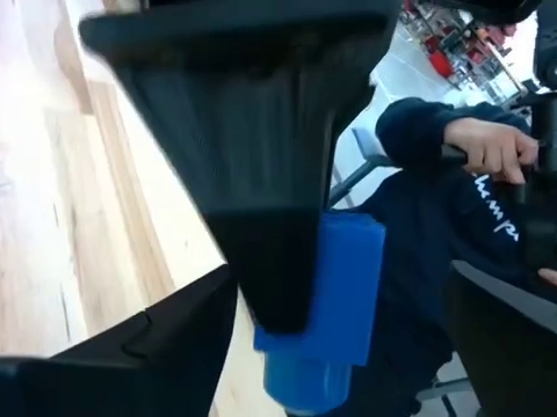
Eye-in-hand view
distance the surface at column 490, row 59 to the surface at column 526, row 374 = 504.1 cm
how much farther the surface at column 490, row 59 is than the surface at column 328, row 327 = 405.2 cm
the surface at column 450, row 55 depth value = 464.7 cm
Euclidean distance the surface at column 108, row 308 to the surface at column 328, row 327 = 24.1 cm
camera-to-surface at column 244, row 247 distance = 8.3 cm
